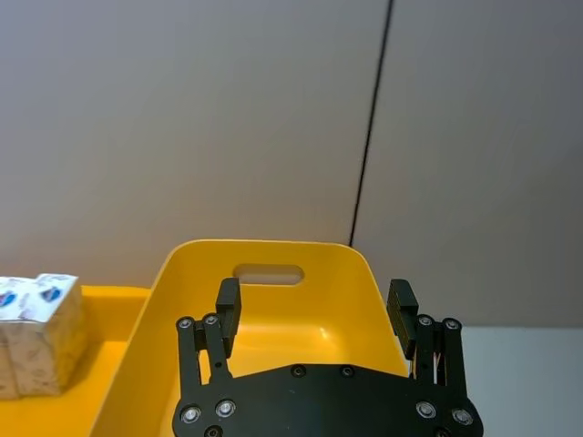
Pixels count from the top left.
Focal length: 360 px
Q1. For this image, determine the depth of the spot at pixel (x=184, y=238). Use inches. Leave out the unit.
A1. 15.1

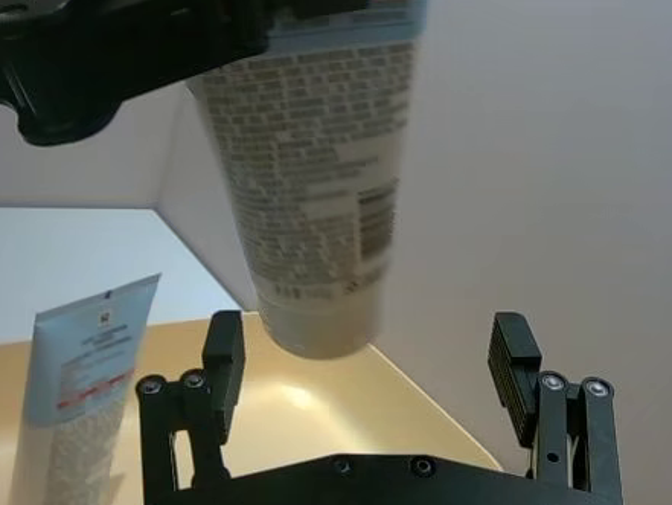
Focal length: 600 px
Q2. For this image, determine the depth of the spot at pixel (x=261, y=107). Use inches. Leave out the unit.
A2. 5.9

